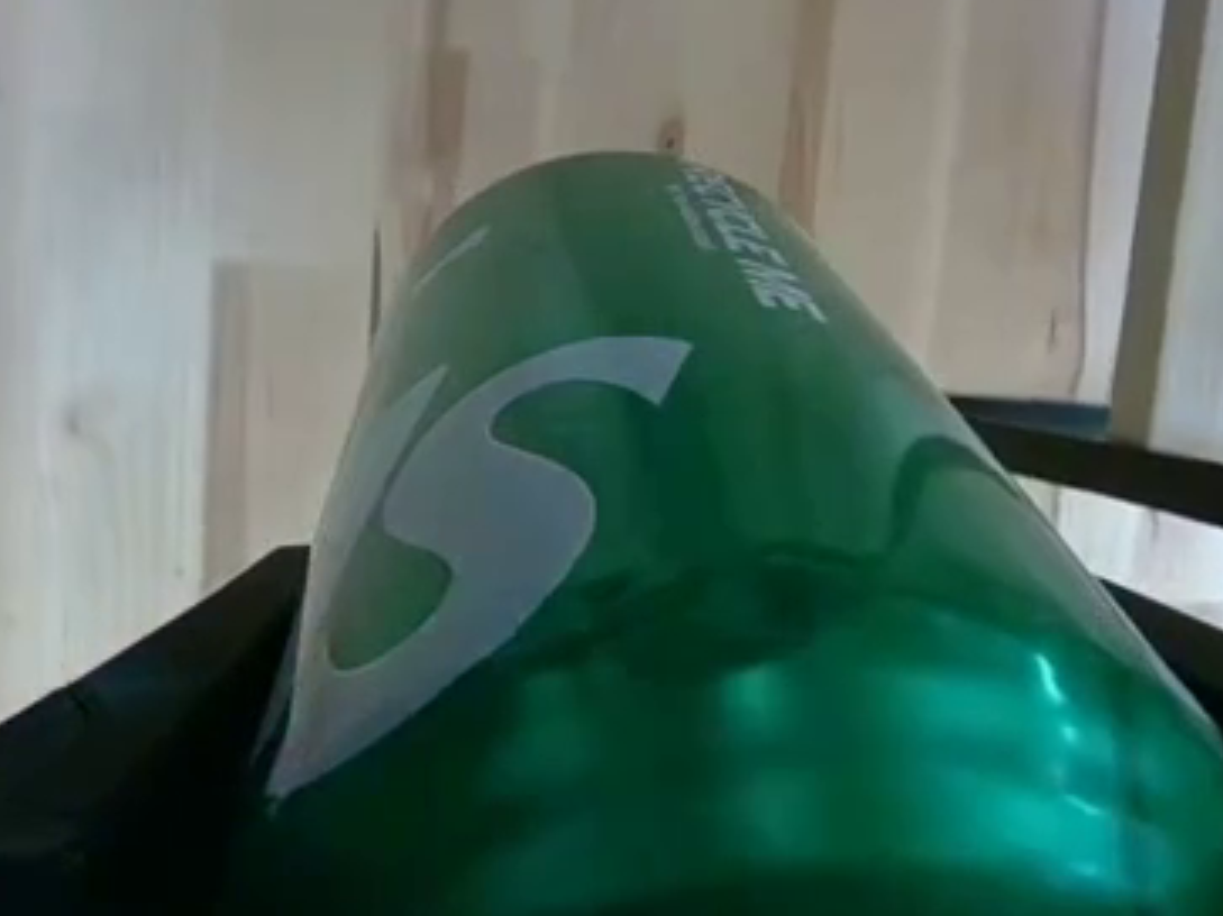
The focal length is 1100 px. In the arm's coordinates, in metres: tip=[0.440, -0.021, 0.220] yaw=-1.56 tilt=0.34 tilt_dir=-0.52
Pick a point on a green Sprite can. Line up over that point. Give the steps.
Green Sprite can: at (753, 762)
Where the gripper would land: (700, 603)
Offset right in the picture: about -0.011 m, after correcting for the viewing angle (in raw pixels, the point is right of the landing spot)
Offset up in the picture: about 0.004 m
Picture right, in the arm's axes = (cos(yaw), sin(yaw)) = (cos(-1.56), sin(-1.56)) = (0.011, -1.000)
Picture up, in the arm's axes = (-sin(yaw), cos(yaw)) = (1.000, 0.011)
Move = offset right * picture right + offset up * picture up = -0.011 * (0.011, -1.000) + 0.004 * (1.000, 0.011) = (0.004, 0.011) m
Goal = tip + move = (0.440, -0.021) + (0.004, 0.011) = (0.444, -0.010) m
Length of the move = sqrt(0.004^2 + 0.011^2) = 0.012 m
Already lined up (within 0.02 m)? 0.012 < 0.02, so yes
